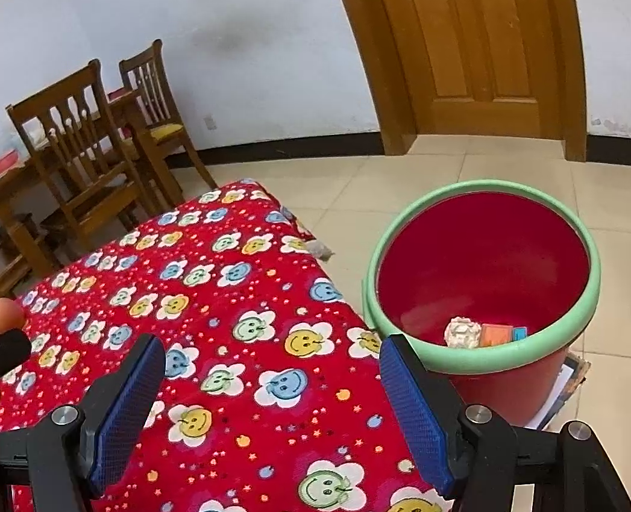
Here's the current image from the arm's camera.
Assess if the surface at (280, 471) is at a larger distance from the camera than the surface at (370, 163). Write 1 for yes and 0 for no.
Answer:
0
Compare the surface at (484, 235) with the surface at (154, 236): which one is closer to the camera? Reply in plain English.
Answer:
The surface at (484, 235) is in front.
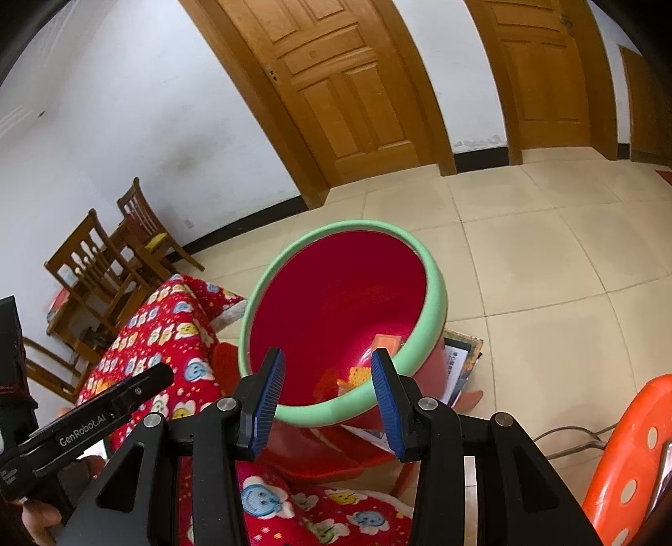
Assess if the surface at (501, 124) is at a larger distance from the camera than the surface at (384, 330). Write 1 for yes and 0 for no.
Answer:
1
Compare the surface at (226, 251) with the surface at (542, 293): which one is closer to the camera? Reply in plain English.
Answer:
The surface at (542, 293) is in front.
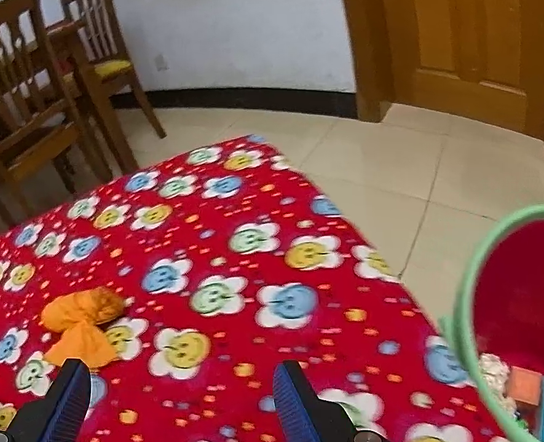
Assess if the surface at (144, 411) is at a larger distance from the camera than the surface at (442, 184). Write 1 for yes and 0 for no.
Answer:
0
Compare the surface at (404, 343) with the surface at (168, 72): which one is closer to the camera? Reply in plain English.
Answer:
The surface at (404, 343) is in front.
